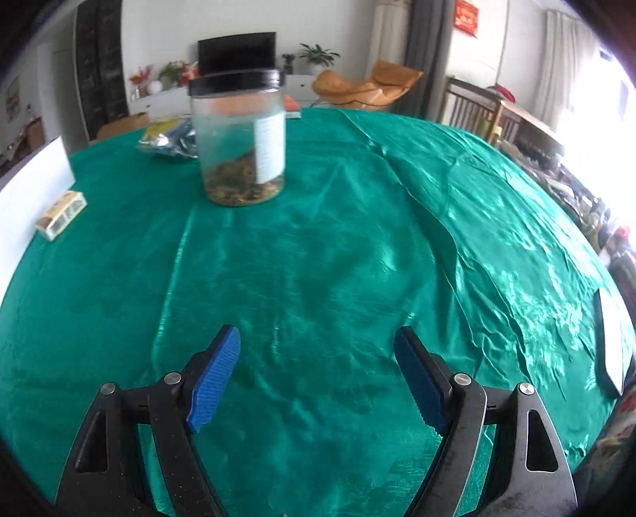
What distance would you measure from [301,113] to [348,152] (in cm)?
22.5

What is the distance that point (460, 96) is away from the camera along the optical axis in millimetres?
1520

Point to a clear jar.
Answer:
(240, 138)

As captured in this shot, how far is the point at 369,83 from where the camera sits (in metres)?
1.394

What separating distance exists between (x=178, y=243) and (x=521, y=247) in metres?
0.352

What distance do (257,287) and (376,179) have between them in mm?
187

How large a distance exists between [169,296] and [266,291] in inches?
2.70

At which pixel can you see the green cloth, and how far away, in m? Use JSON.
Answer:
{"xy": [357, 238], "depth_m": 0.194}

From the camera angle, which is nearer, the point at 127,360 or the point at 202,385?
the point at 202,385

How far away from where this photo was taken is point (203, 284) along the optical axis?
15.5 centimetres

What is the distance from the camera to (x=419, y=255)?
185 mm

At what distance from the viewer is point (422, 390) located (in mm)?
77

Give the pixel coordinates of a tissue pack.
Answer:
(60, 214)

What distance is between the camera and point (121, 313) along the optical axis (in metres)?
0.132

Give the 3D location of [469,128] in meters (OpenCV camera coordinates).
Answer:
(1.391, -1.220, 1.647)

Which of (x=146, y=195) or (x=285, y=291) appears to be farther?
(x=146, y=195)

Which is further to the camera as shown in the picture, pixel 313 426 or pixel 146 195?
pixel 146 195

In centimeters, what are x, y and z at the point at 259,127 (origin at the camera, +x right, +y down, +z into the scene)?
(-4.3, -10.6, 16.8)

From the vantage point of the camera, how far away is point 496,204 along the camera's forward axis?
0.268 meters

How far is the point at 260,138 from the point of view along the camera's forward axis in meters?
0.176
